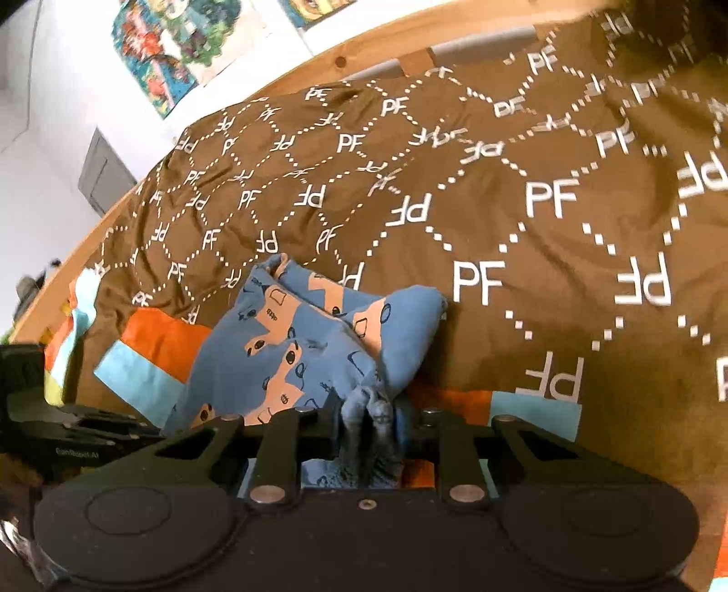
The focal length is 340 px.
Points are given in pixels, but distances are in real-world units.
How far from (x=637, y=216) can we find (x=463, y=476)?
0.540ft

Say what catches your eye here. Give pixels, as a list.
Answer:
- pants (318, 337)

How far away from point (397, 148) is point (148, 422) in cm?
42.4

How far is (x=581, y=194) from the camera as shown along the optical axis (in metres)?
0.158

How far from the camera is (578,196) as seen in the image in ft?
0.520

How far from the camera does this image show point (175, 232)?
41.2cm

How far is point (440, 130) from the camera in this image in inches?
12.98

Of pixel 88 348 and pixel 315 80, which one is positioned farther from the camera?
pixel 315 80

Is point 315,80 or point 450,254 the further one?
point 315,80

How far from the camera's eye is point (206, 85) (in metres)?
0.581

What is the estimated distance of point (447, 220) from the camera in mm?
213

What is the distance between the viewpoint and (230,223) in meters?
0.394

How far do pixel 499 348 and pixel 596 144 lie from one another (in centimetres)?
15.5

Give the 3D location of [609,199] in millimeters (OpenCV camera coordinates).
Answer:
(133, -64, 146)

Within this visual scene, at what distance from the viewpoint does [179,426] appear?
0.797ft

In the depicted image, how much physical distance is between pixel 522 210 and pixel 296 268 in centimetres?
19.1

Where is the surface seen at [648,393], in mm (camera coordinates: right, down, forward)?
(125, 35, 111)

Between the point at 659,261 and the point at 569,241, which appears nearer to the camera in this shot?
the point at 659,261
